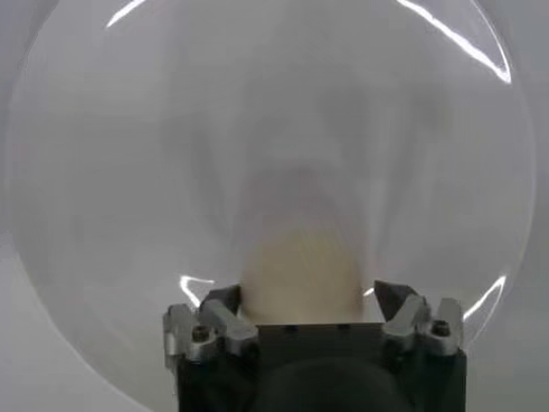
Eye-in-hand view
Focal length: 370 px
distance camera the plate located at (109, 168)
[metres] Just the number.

0.237

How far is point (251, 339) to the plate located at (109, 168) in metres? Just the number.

0.150

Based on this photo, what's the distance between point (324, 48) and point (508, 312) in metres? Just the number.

0.219

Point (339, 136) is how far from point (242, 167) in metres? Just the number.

0.067

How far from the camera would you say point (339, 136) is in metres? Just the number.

0.240

